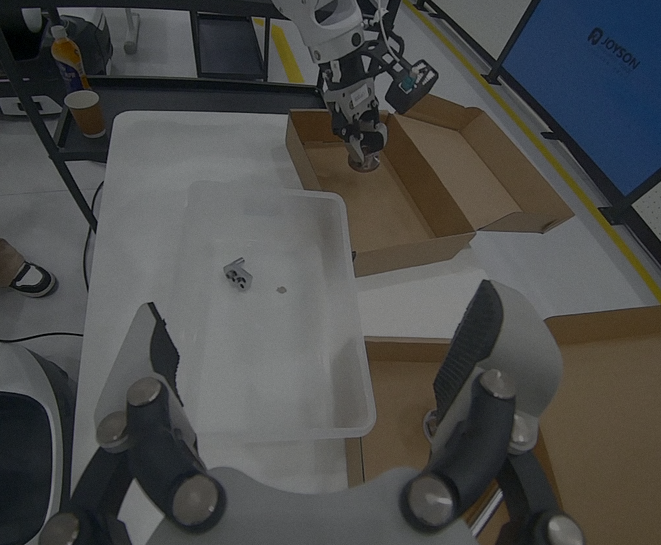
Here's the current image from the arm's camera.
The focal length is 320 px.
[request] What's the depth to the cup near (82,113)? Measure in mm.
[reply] Roughly 737 mm.
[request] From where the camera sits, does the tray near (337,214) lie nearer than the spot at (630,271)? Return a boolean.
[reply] True
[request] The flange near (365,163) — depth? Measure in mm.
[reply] I'd say 533 mm.
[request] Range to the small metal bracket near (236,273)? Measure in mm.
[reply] Its depth is about 422 mm.
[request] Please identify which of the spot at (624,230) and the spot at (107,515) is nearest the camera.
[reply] The nearer one is the spot at (107,515).
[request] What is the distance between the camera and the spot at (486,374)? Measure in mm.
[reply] 77 mm.
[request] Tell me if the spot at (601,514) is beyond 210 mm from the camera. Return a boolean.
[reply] True
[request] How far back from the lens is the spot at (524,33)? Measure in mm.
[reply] Around 2013 mm.
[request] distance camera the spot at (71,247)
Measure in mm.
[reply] The depth is 1105 mm.
